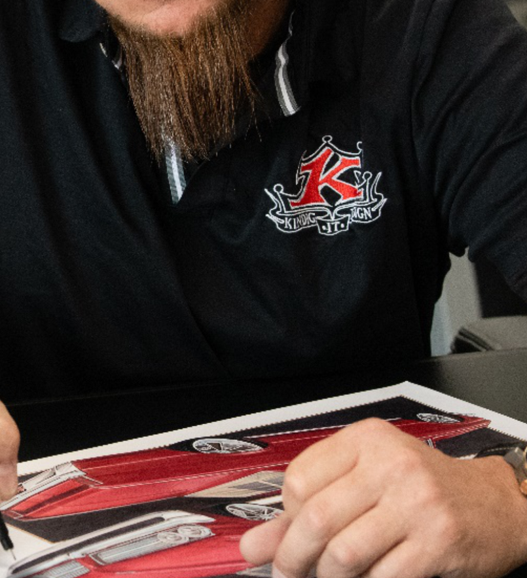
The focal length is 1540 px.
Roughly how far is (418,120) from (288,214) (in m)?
0.13

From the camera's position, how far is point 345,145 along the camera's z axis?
1253 mm

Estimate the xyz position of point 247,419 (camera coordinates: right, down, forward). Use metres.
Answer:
(-0.01, 0.09, 1.05)

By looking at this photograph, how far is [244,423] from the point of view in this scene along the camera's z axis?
3.42 feet

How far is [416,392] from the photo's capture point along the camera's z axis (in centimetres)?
111

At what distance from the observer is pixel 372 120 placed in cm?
125

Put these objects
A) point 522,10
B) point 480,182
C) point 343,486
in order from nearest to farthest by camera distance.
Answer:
point 343,486 → point 480,182 → point 522,10

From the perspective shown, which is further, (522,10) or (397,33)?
(522,10)

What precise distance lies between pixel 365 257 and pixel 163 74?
221 millimetres

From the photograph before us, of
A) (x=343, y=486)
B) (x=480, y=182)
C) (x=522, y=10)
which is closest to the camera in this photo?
(x=343, y=486)

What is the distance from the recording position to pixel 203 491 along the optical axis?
0.93 meters

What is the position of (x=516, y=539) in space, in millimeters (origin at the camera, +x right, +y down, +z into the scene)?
(138, 137, 874)

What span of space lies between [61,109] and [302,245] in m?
0.22

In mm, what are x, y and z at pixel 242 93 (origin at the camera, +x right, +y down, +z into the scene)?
(-16, -156, 1230)

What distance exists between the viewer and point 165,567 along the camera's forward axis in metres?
0.85

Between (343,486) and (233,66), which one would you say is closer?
(343,486)

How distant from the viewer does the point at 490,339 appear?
1330 millimetres

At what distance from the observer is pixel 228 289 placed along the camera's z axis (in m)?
1.24

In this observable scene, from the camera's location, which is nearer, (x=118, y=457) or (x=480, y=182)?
(x=118, y=457)

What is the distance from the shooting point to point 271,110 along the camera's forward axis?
4.08 ft

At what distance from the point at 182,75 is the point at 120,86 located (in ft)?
0.23

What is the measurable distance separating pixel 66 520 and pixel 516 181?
0.48 metres

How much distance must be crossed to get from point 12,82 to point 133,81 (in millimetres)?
100
